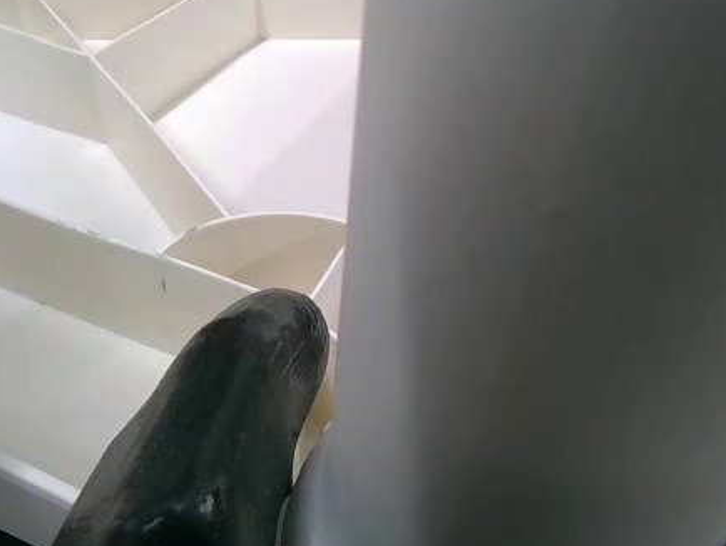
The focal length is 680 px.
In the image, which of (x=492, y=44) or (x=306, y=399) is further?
(x=306, y=399)

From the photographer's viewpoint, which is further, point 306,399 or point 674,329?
point 306,399

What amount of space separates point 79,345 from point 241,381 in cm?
9.5

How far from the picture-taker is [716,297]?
51 mm

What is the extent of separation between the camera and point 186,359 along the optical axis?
0.239ft

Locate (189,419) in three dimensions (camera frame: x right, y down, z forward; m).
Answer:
(-0.016, 0.013, 0.064)

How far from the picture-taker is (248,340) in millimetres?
75

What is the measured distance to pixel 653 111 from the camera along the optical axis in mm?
42

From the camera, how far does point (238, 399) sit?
67 mm

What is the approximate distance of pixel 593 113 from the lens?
0.139 ft

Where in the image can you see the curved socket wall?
(253, 250)

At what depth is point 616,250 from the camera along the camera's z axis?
48 millimetres

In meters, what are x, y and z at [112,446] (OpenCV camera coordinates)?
(-0.024, 0.017, 0.067)

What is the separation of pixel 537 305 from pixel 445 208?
0.01 meters

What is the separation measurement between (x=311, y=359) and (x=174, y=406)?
23mm

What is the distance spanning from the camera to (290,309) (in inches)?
3.35
